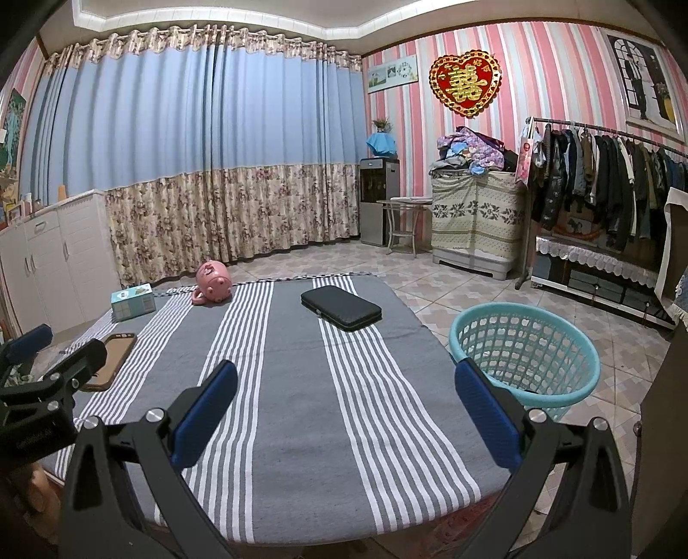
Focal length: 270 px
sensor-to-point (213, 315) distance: 0.46 metres
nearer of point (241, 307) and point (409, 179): point (241, 307)
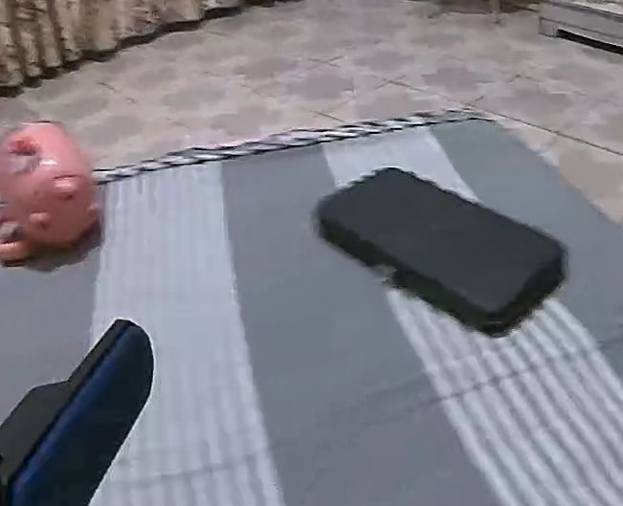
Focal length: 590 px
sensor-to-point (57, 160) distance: 0.39 metres
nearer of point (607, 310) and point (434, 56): point (607, 310)
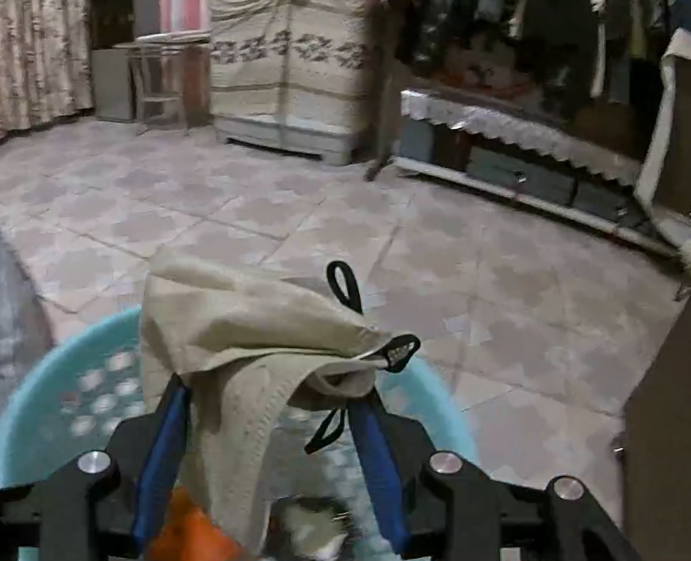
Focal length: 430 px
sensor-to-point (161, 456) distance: 0.08 metres
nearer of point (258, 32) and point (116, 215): point (116, 215)
